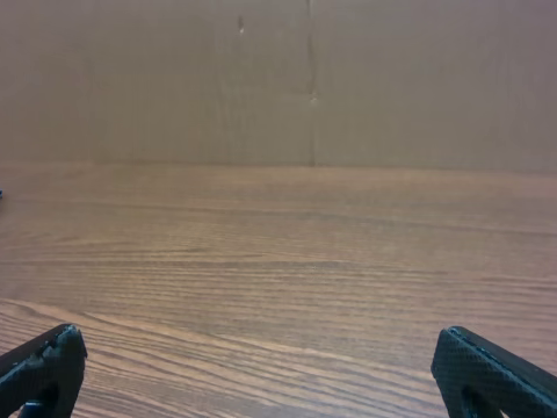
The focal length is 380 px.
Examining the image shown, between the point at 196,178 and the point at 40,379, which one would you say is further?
the point at 196,178

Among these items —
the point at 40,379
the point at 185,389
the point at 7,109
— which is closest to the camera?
the point at 40,379

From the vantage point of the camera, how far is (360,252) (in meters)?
0.42

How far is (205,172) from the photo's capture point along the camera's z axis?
649mm

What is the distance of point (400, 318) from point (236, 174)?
1.247ft

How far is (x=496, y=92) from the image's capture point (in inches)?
20.65

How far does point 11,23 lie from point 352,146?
0.62 m

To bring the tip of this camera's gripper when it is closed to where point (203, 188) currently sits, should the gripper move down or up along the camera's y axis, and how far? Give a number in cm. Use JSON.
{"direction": "up", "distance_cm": 6.7}

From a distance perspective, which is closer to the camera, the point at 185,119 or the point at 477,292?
the point at 477,292

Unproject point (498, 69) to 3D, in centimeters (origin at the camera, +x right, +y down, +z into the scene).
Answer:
(29.1, -18.6, 51.0)

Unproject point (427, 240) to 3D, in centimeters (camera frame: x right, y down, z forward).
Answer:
(16.8, 3.6, 43.5)

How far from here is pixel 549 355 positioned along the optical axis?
11.60 inches

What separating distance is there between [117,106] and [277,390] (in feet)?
1.89

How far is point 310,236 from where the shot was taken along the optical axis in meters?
0.46

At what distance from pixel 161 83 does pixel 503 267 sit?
553 mm

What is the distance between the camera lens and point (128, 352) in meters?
0.32

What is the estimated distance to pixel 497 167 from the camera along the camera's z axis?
0.57 metres

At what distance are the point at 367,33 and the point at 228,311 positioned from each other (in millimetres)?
414

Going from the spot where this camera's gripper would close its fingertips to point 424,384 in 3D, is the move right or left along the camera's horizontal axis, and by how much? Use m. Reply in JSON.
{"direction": "right", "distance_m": 0.111}

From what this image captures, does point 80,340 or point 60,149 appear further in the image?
point 60,149

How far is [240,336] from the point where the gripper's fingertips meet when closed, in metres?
0.25

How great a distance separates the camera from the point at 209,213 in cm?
52.3

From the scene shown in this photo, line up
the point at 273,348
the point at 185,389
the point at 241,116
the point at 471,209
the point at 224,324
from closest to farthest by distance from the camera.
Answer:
the point at 185,389 → the point at 273,348 → the point at 224,324 → the point at 471,209 → the point at 241,116

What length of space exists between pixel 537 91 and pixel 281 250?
0.40 m

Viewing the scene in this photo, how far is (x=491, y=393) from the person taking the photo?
0.251ft

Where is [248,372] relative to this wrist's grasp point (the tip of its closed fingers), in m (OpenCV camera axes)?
(-0.018, 0.094, 0.201)

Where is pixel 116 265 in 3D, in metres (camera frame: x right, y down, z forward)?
(-0.189, 0.066, 0.429)
